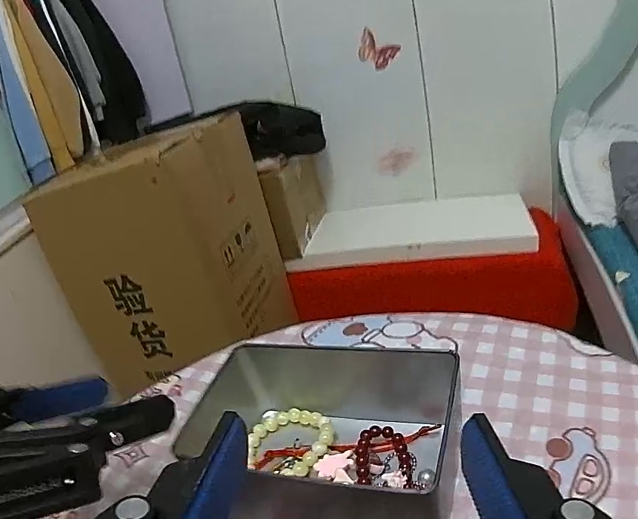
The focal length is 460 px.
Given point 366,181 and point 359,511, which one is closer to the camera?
point 359,511

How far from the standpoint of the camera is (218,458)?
0.095 m

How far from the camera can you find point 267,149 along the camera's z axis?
3.820ft

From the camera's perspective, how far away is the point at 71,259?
0.913 metres

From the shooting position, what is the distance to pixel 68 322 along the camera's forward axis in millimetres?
1006

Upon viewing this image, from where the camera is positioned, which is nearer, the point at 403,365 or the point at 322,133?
the point at 403,365

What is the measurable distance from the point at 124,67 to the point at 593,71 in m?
1.374

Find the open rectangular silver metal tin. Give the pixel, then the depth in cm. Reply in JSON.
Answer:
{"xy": [330, 514], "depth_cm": 19.9}

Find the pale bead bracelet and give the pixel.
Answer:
(290,422)

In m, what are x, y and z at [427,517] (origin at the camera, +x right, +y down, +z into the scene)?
(0.048, 0.115, 0.178)

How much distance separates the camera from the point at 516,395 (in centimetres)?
27.8

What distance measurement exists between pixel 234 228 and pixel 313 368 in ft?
2.329

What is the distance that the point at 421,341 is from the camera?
0.348 m

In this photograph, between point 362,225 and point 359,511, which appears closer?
point 359,511

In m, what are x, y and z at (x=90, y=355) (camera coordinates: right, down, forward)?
(-0.597, 0.233, 1.062)

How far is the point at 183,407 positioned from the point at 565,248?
3.921ft

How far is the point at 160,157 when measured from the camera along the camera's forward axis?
0.745 metres

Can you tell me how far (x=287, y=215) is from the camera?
1196 millimetres

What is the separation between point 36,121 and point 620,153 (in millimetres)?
1479
